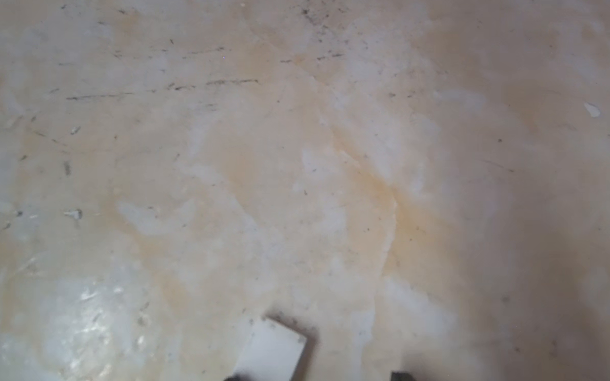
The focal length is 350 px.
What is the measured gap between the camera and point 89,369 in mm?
100

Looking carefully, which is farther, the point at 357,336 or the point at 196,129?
the point at 196,129

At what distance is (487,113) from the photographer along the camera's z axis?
14.0 centimetres

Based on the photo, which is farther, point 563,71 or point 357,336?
point 563,71

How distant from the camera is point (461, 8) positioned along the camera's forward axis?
0.535ft

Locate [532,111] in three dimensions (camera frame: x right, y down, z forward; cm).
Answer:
(9.4, -3.0, 14.1)

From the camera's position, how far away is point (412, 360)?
4.06 inches

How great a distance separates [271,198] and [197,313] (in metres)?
0.04

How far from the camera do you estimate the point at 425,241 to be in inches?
4.65

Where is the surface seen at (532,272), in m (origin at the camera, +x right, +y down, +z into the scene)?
(0.078, 0.026, 0.115)

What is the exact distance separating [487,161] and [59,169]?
0.516 ft

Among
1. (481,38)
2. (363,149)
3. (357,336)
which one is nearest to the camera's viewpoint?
(357,336)

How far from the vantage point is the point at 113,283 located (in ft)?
0.36

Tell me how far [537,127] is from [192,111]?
0.14m

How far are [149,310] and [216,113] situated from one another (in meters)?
0.07

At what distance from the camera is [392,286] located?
0.11 meters

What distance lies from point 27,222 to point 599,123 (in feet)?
0.72

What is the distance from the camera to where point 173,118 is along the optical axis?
0.13 meters

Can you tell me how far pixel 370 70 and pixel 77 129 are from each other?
0.381ft

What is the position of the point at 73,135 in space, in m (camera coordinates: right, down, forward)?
(-0.085, -0.019, 0.130)

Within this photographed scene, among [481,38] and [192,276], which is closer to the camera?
[192,276]

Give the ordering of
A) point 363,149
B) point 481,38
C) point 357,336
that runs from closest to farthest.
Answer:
point 357,336 → point 363,149 → point 481,38

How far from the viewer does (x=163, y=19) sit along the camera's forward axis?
0.15m
